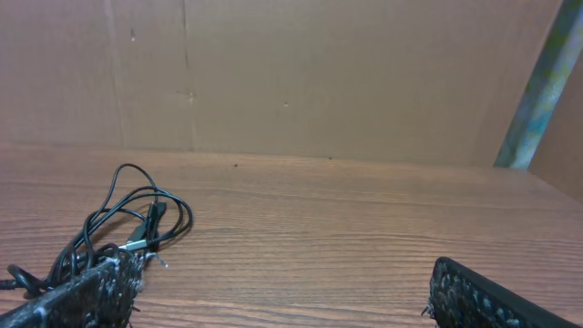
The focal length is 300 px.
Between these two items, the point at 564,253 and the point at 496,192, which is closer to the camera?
the point at 564,253

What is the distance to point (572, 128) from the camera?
55.0cm

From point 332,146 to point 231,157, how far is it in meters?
0.211

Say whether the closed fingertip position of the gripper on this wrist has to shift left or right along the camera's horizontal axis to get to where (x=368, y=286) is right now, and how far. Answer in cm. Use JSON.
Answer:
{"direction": "right", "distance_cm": 8.8}

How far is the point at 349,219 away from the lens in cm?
44.0

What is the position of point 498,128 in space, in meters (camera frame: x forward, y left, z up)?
(0.606, -0.434, 0.071)

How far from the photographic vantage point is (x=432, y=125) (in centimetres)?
60.6

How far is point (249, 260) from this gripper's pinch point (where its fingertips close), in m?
0.276

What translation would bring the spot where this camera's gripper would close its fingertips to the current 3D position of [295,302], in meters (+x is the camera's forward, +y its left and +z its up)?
(0.208, -0.007, -0.109)

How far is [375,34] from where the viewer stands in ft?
1.768

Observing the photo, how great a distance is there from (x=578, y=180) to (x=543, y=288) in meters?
0.324

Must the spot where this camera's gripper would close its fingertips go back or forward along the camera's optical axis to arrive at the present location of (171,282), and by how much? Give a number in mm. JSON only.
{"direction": "forward", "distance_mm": 222}

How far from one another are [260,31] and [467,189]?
1.575 ft

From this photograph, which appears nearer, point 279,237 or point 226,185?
point 279,237

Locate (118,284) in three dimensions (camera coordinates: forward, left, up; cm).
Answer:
(8.5, 4.9, -3.6)

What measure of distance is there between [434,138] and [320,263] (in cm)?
41.1

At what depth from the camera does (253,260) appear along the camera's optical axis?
1.161 feet

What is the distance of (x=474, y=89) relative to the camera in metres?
0.575

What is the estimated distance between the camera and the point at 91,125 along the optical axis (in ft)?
2.014

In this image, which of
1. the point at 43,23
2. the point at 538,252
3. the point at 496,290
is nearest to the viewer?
the point at 496,290

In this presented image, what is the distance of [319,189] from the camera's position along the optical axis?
511 mm

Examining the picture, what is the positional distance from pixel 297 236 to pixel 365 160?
300 millimetres

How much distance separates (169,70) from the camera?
1.868 ft

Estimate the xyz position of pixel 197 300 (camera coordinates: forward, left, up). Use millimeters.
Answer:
(298, 93, -140)

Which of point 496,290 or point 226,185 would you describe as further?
point 226,185

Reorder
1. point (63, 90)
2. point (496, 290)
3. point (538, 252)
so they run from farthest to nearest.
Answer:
point (63, 90)
point (538, 252)
point (496, 290)

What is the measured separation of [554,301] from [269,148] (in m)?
0.489
